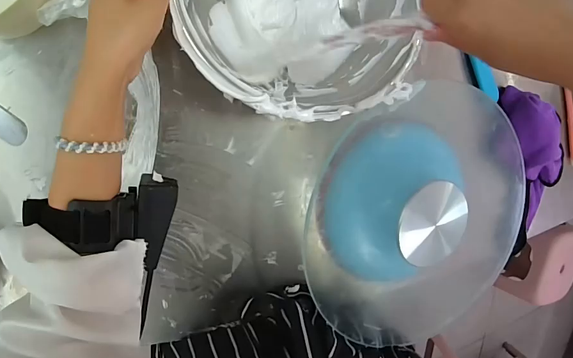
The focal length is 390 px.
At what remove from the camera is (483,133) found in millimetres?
413

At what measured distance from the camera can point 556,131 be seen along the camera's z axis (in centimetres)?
45.8

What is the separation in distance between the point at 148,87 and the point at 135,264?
0.167 meters

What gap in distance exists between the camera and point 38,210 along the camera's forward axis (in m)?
0.232

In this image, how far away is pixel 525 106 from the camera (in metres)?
0.458

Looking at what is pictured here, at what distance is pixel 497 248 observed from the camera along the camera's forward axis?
44.5cm

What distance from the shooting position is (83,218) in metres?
0.228

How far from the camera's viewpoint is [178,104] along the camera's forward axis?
1.221 feet

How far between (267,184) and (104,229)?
0.209 metres

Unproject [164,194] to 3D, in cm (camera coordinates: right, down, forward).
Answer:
(-8.8, 1.1, 27.5)

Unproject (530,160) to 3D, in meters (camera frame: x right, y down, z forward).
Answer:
(0.342, -0.027, 0.470)

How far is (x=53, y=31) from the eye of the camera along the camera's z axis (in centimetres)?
33.2

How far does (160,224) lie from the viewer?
27.9cm

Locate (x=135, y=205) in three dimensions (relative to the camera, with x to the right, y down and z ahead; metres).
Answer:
(-0.106, 0.019, 0.264)
